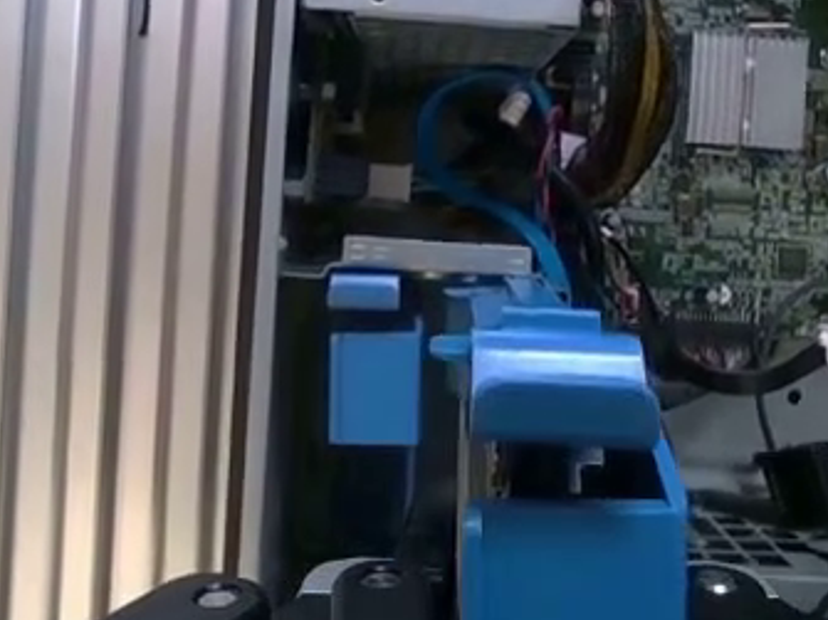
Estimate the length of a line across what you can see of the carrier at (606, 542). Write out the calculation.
True size ≈ 2.4 cm
Opposite edges: (459, 549), (686, 539)
Apparent size = √((686 - 459)² + (549 - 539)²) = 227 px
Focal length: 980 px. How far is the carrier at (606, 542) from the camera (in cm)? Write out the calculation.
Distance = focal length × true size / apparent size = 980 × 2.4 / 227 = 10.4 cm
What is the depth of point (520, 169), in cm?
29.3
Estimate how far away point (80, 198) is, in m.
0.386
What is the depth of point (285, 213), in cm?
23.8
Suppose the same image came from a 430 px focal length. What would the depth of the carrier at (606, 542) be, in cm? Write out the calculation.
Distance = focal length × true size / apparent size = 430 × 2.4 / 227 = 4.5 cm
